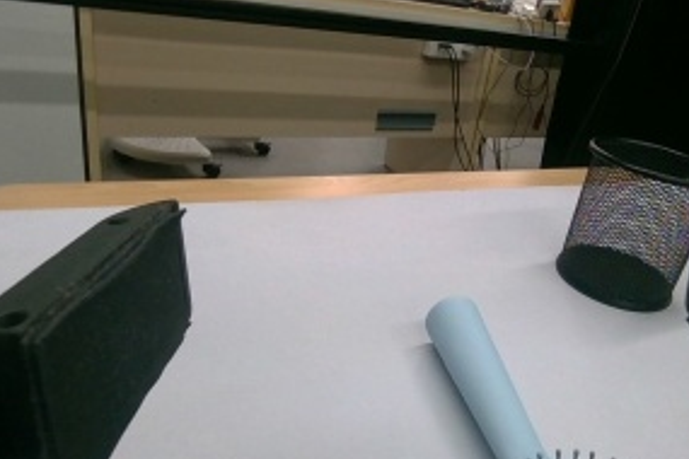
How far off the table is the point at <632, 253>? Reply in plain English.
Its height is 3.9 centimeters.
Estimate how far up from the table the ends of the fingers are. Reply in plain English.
The drop is 13.4 centimeters.
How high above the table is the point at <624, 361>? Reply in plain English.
Its height is 0.0 centimeters.
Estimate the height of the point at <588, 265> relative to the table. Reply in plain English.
It's 1.9 centimeters up.
